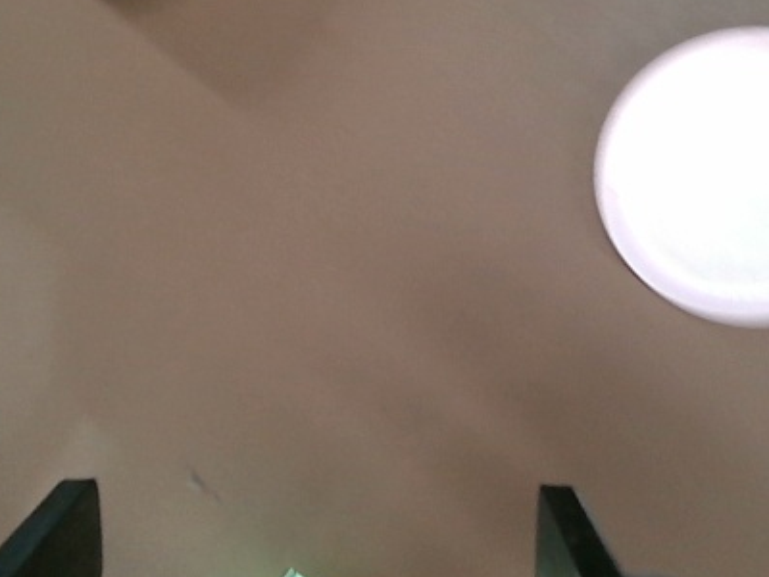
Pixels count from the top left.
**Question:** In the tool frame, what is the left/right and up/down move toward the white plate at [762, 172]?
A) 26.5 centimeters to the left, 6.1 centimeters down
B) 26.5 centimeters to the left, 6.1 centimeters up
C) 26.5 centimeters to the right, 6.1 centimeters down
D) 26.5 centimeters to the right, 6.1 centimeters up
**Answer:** D) 26.5 centimeters to the right, 6.1 centimeters up

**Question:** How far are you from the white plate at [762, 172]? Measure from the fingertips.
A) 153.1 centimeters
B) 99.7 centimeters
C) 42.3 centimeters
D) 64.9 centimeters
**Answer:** C) 42.3 centimeters

